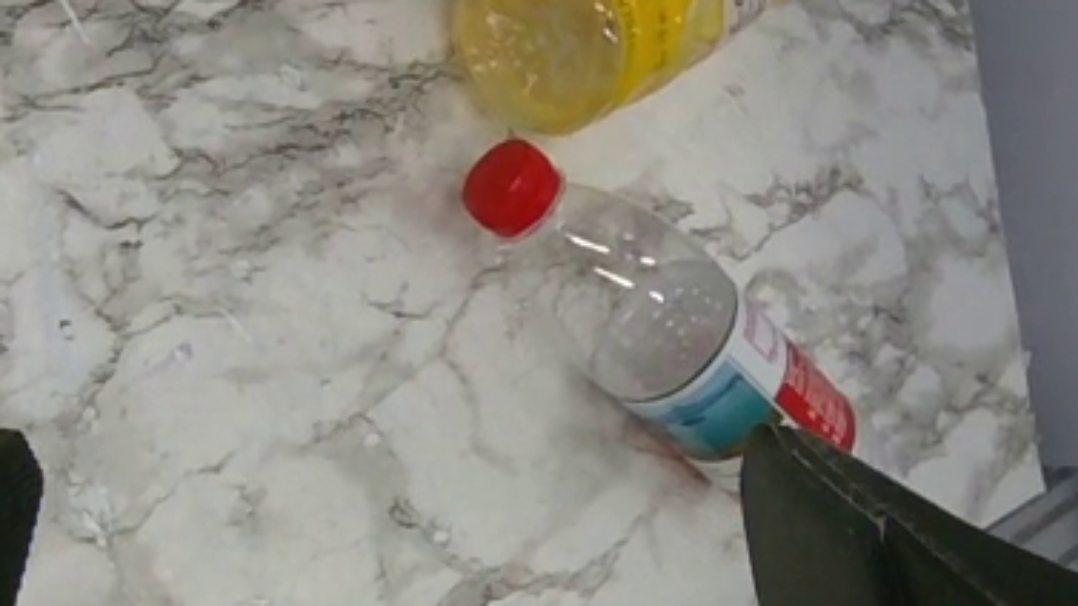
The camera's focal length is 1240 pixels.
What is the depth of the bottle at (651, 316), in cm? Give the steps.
Real span ≈ 6.4 cm
Endpoints: (590, 376), (711, 258)
Span in the image = √((711 − 590)² + (376 − 258)²) = 169 px
Depth = focal length × real span ÷ span in the image = 1240 × 6.4 ÷ 169 = 47.0 cm
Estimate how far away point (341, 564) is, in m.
0.407
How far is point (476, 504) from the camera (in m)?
0.447
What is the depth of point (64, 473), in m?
0.348
